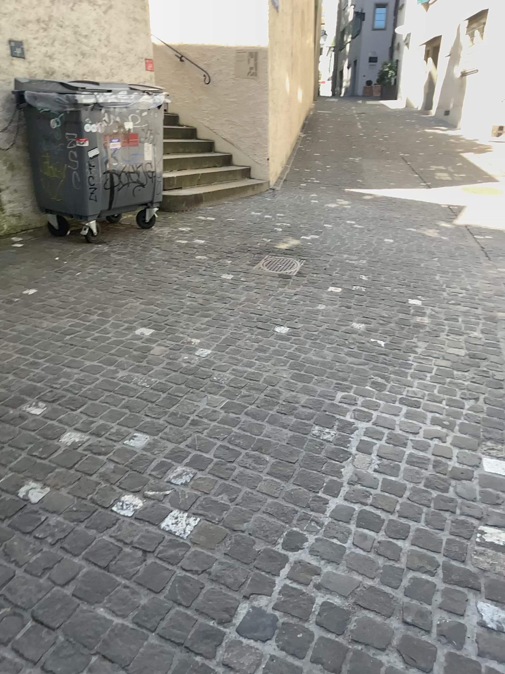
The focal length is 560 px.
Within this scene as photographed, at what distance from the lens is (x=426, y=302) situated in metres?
4.12

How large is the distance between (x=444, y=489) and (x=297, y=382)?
0.94 metres

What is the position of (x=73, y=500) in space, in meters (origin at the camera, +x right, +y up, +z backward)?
(-0.62, -0.57, -1.94)

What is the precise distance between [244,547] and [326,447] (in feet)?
2.16

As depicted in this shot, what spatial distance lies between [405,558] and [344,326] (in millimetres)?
1940

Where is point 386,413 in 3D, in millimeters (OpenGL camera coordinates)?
(615, -362, -2596)

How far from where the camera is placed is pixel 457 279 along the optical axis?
4758mm

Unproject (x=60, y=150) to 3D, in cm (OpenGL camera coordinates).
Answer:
(-160, 153, -465)

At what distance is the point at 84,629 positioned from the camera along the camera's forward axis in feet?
4.90

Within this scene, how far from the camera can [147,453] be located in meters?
2.21

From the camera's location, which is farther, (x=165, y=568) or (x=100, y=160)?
(x=100, y=160)

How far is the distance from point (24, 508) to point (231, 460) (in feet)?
2.49

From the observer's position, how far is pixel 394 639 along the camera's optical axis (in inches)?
59.4

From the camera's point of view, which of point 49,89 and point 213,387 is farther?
point 49,89

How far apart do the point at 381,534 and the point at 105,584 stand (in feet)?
2.92

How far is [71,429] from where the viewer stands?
7.64 feet

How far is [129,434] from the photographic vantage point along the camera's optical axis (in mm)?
2314

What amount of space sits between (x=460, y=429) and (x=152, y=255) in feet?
10.2

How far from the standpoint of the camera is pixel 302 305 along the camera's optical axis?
12.7 feet

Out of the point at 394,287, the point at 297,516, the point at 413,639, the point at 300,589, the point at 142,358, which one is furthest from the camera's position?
the point at 394,287

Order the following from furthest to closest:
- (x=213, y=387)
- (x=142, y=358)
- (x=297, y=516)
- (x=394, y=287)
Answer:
1. (x=394, y=287)
2. (x=142, y=358)
3. (x=213, y=387)
4. (x=297, y=516)

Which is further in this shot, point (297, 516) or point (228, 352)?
point (228, 352)

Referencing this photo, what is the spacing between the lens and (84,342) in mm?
3119
